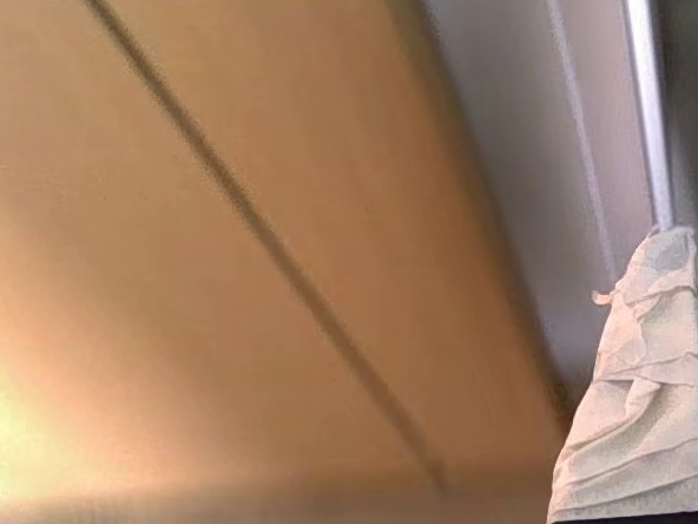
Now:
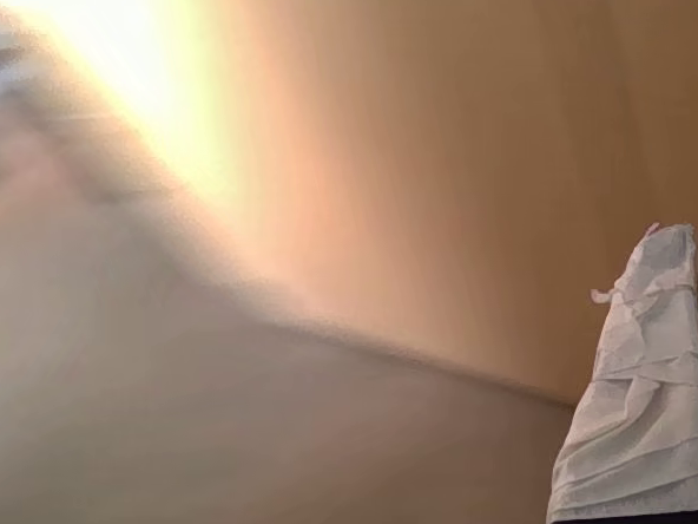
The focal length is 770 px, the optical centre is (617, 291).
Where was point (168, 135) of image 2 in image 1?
out of view
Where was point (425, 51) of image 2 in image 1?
[49, 195]
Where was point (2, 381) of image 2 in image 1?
out of view
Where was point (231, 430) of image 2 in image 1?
out of view
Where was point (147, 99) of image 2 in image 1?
out of view
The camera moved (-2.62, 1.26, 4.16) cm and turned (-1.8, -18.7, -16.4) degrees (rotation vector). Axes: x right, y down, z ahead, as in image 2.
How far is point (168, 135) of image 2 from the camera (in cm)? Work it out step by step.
Same point in image 1: out of view, so can't triangulate
Depth ≈ 86.0 cm
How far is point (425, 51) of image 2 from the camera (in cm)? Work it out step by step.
Same point in image 1: (49, 195)
Lens distortion: too large to triangulate
Depth ≈ 57.0 cm
